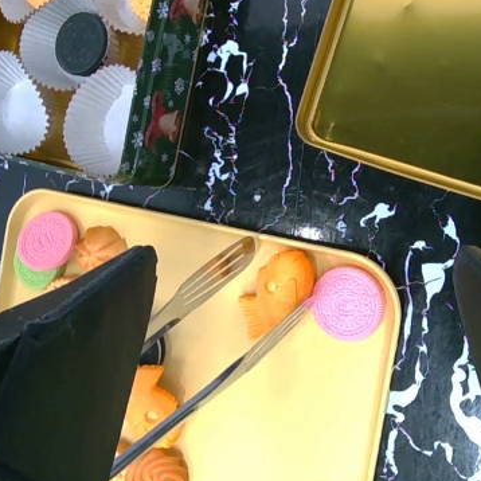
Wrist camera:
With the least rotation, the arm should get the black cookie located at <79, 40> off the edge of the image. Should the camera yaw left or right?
Right
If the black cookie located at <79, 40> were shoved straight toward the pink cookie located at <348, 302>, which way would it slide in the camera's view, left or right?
Right
